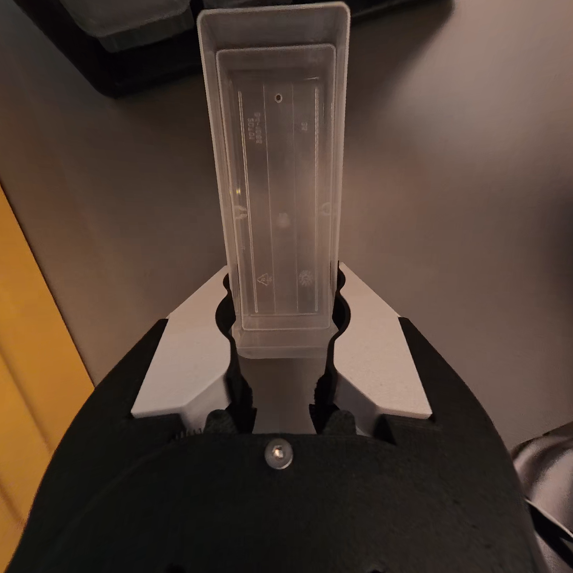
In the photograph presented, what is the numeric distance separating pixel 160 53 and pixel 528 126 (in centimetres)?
27.2

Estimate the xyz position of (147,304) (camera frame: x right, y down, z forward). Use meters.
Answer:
(-0.100, 0.013, 0.174)

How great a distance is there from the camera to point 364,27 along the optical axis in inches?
6.76

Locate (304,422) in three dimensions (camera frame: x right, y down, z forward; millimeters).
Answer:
(14, 110, 195)

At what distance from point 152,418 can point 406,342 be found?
0.078 meters

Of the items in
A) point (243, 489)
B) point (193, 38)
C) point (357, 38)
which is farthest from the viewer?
point (357, 38)

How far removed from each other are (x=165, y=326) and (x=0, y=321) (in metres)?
0.110

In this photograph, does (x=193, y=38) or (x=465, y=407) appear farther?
(x=193, y=38)

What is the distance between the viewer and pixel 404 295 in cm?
19.4

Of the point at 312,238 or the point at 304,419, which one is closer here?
the point at 312,238

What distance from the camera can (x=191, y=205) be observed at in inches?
6.73

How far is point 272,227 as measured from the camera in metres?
0.142

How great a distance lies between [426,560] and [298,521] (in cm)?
2.0

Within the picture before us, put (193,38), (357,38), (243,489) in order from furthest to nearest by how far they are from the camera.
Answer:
1. (357,38)
2. (193,38)
3. (243,489)

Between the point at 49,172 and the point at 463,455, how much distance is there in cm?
25.0

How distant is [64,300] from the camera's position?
0.167 metres

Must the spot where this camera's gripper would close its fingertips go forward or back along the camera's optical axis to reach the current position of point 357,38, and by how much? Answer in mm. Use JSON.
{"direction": "forward", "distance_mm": 19}

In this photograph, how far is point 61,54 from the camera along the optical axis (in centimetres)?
15.4

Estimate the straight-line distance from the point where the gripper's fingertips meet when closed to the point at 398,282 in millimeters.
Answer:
100

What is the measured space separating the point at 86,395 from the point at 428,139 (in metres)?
0.309

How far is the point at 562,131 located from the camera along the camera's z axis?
195 mm

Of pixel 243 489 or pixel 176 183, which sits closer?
pixel 243 489

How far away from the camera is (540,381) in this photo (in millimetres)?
214

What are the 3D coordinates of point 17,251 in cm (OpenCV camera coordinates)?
(-16.8, -2.2, 15.0)

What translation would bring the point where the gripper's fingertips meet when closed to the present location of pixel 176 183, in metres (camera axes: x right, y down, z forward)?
(-0.077, -0.058, 0.016)

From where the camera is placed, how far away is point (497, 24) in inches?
7.14

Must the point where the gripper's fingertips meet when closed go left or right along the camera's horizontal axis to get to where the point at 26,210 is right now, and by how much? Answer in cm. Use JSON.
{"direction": "left", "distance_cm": 17.2}
